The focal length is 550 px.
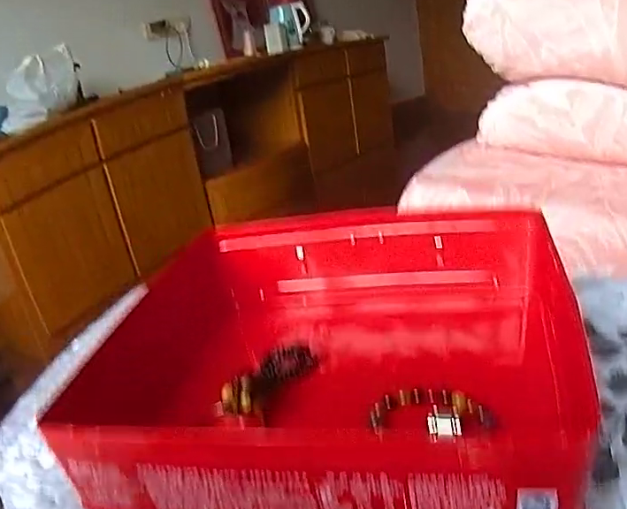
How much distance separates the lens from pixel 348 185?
2571 millimetres

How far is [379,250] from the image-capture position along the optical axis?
1.292 ft

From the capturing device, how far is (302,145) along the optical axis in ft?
7.89

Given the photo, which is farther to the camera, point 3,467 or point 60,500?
point 3,467

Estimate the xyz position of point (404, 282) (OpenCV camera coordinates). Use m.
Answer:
(0.067, 0.020, 0.397)

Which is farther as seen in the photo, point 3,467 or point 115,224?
point 115,224

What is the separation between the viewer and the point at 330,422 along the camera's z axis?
0.947ft

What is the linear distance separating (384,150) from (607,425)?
111.80 inches

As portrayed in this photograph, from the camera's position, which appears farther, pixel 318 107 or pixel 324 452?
pixel 318 107

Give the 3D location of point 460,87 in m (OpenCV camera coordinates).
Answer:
(1.046, -1.325, 3.959)

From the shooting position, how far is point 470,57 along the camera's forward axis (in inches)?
149.91

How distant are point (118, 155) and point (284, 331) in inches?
58.82

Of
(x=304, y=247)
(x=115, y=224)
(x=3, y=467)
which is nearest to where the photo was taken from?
(x=3, y=467)

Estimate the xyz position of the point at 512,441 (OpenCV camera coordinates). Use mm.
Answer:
(65, 60, 162)

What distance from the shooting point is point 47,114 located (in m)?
1.56

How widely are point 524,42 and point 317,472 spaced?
0.85 metres

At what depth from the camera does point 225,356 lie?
381mm

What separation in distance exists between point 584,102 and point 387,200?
1.49 m

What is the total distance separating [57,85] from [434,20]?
3.10 meters

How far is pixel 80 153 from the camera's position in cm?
158.4

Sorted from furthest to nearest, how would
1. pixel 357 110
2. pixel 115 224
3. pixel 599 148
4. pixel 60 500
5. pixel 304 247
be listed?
pixel 357 110 → pixel 115 224 → pixel 599 148 → pixel 304 247 → pixel 60 500

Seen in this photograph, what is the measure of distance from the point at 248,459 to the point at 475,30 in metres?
0.90

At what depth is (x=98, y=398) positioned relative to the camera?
0.28 m
